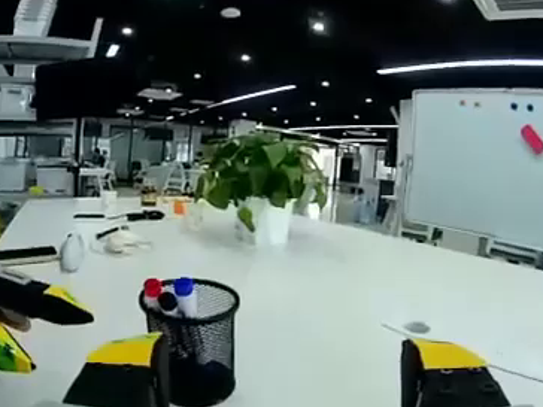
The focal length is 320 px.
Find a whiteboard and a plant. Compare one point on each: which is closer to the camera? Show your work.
Whiteboard: pixel (479, 181), depth ≈ 106.1 cm
Plant: pixel (260, 164), depth ≈ 75.7 cm
Depths: 75.7 < 106.1
Closer to the camera: plant
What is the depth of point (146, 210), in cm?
118.4
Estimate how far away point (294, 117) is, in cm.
512.8
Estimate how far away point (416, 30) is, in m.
2.895
